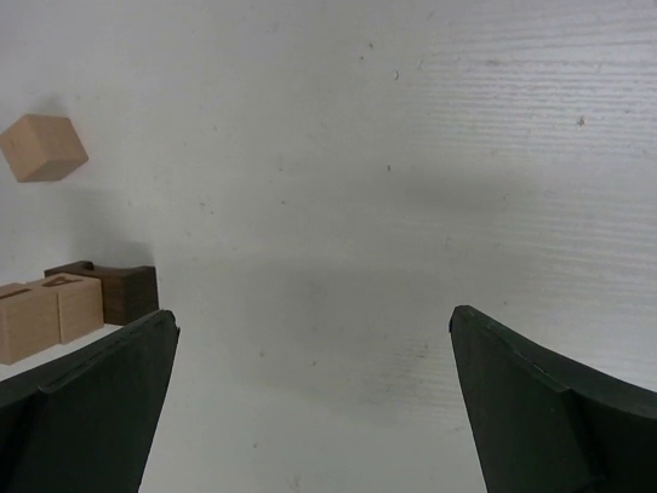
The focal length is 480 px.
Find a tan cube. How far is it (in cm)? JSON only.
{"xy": [43, 149], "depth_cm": 26.7}
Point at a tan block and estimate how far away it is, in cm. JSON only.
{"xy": [7, 320], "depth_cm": 21.9}
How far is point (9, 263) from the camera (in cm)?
33.5
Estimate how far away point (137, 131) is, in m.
0.278
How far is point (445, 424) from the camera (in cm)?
25.4
